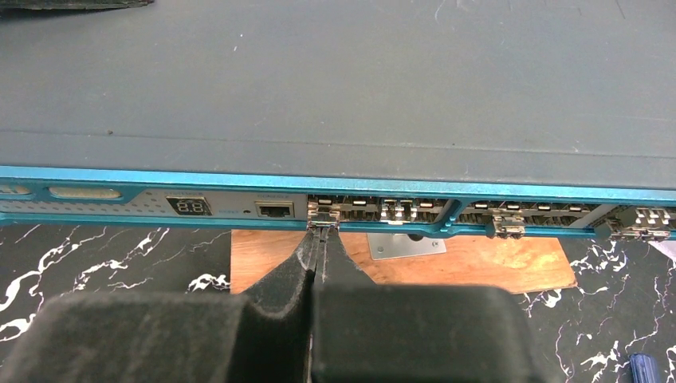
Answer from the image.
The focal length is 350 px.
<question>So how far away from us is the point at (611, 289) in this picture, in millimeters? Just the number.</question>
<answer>459</answer>
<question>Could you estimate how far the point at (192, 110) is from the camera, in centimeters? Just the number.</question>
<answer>14.1</answer>
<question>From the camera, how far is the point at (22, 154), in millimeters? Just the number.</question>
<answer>125</answer>
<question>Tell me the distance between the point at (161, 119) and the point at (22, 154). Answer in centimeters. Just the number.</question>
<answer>4.9</answer>
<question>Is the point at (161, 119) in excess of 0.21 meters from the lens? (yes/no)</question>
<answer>No.</answer>
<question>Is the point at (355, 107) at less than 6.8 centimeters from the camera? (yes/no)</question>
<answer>No.</answer>
